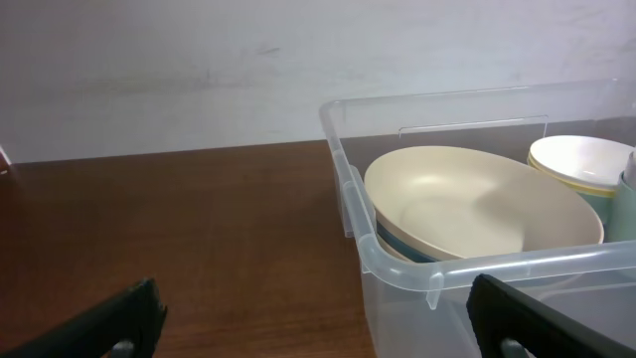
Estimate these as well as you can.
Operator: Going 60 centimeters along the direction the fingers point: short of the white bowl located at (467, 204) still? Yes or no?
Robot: no
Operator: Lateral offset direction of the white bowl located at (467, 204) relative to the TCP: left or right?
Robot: right
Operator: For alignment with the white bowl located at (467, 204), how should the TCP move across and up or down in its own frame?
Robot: right 17.0 centimeters and down 11.5 centimeters
